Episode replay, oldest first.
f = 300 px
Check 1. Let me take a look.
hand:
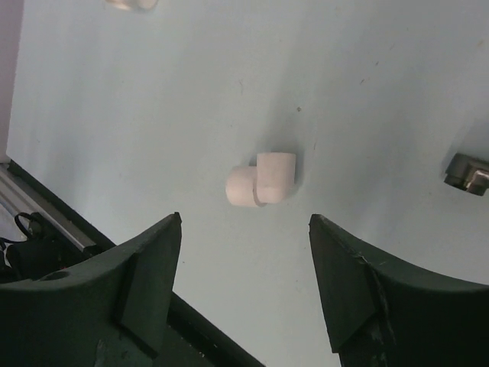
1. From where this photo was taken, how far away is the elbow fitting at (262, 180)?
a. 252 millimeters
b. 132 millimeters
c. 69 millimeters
a
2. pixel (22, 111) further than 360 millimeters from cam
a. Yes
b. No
a
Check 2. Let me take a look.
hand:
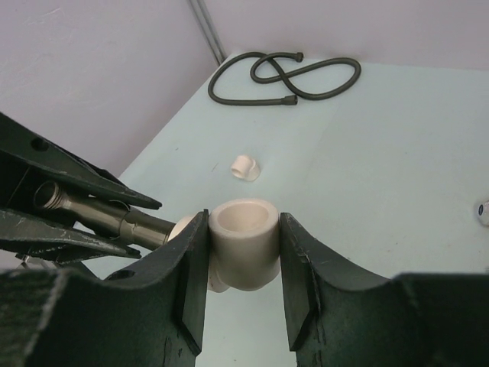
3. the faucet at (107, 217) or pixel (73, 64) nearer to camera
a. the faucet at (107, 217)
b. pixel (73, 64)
a
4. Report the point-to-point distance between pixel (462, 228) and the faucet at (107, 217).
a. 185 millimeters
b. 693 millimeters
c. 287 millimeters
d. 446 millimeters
d
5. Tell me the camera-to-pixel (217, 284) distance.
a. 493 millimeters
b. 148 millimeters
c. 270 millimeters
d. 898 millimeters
b
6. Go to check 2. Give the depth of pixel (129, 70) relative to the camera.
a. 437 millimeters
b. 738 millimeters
b
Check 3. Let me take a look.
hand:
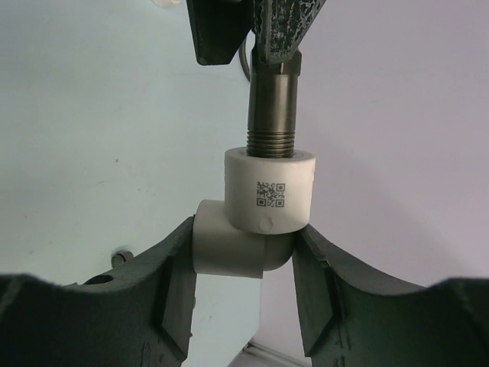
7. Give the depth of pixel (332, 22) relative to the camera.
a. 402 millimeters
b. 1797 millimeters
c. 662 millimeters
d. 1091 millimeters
c
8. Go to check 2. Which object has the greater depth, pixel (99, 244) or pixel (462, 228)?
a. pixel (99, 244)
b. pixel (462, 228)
b
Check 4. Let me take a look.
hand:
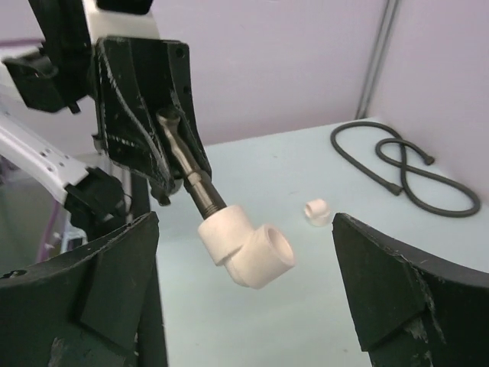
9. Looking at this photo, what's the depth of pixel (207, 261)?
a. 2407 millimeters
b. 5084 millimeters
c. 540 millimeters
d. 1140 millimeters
c
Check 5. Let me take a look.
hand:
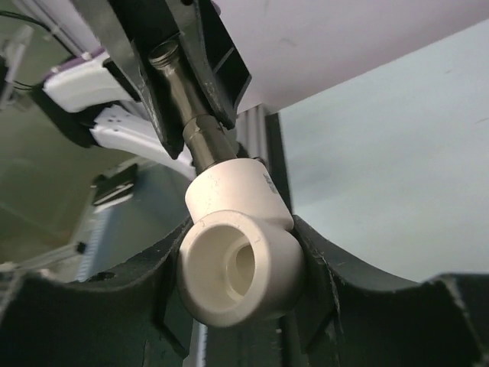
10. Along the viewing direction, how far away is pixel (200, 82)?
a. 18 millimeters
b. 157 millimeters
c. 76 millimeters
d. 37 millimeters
b
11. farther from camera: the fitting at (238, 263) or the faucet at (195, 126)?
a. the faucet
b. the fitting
a
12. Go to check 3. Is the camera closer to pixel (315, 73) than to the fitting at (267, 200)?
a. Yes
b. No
b
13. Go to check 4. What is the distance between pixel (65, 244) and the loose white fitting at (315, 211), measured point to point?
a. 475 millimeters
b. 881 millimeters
a
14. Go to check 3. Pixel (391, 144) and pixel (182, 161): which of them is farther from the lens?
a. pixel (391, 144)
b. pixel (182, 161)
a
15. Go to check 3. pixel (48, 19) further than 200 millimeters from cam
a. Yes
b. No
a
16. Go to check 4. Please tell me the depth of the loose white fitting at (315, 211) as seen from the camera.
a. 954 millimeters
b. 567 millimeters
b
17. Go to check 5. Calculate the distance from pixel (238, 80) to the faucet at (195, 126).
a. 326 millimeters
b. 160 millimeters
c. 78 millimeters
c
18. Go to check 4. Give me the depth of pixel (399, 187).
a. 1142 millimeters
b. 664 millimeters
b
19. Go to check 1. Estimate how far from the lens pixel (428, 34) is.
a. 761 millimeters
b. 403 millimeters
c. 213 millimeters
c
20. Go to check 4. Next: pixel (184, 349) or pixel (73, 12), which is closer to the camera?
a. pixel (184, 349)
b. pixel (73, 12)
b
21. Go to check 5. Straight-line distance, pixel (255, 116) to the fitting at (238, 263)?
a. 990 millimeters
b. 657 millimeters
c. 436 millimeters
b
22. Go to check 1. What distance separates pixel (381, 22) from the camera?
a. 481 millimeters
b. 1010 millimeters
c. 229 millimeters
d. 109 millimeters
c
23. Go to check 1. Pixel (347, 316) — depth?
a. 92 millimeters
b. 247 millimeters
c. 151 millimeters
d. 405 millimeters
a
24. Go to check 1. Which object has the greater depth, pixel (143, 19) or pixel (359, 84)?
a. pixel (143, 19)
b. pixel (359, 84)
a
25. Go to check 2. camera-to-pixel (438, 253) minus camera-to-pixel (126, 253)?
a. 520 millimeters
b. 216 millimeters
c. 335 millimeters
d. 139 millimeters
b
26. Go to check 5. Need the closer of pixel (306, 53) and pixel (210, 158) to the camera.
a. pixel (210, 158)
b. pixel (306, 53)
a
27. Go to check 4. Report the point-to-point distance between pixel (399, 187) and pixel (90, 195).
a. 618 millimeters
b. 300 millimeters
a
